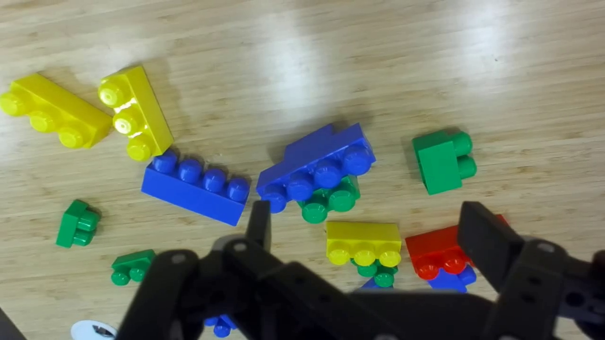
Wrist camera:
Going by the picture, should the yellow brick at (126, 95) be shifted left or right to make it more off-centre?
Left.
If the green brick at (446, 164) and the blue brick at (177, 183) were accidentally swapped, on which side of the green brick at (446, 164) would the blue brick at (177, 183) then be, left or right?
Right.
With pixel x increasing to the right, is the image centre's x minus the yellow brick at (126, 95)'s x-coordinate positive or negative?
Positive.
Rotate the picture 90 degrees anticlockwise: which edge, top or bottom, is the green brick at (446, 164) now closer to?
Top.
